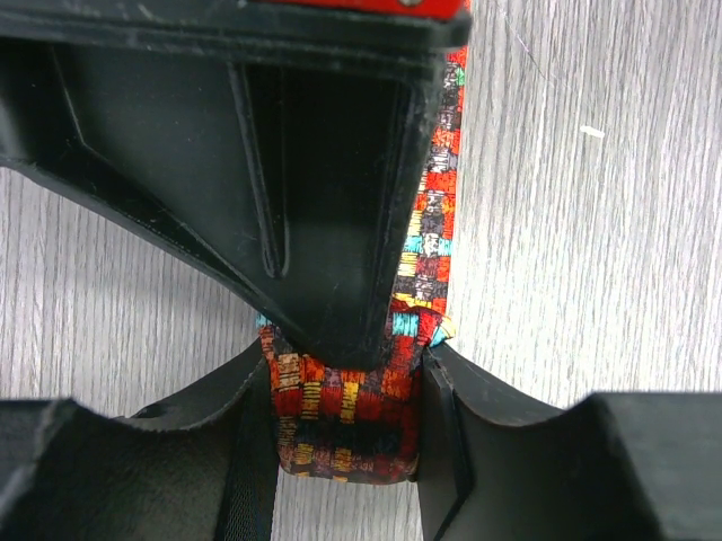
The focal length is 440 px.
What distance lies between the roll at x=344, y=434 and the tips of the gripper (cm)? 4.8 cm
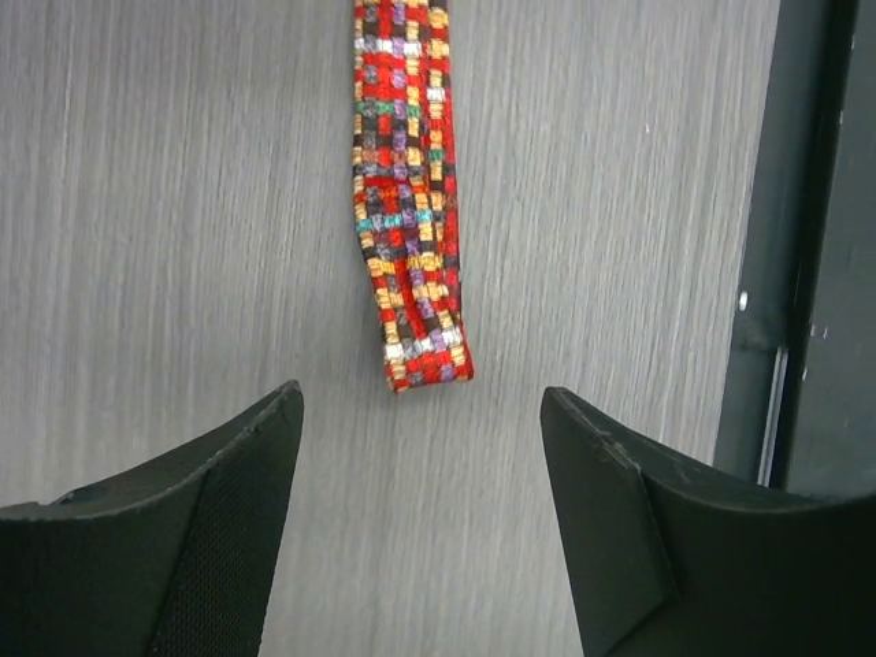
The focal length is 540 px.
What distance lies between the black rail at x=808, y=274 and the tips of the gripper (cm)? 22.8 cm
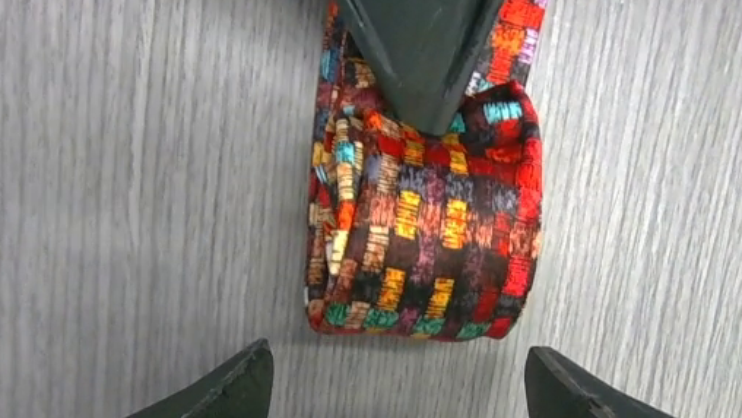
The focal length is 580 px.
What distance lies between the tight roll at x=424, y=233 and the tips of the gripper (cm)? 4.0 cm
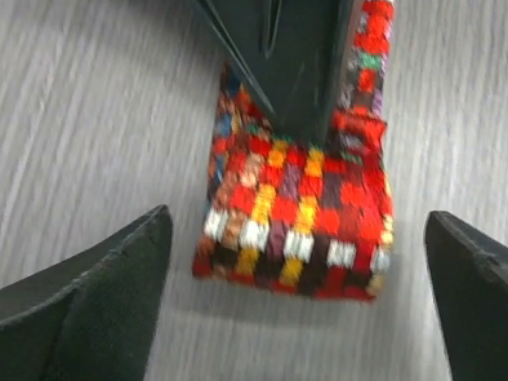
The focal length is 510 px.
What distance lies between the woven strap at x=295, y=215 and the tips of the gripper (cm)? 2.3 cm
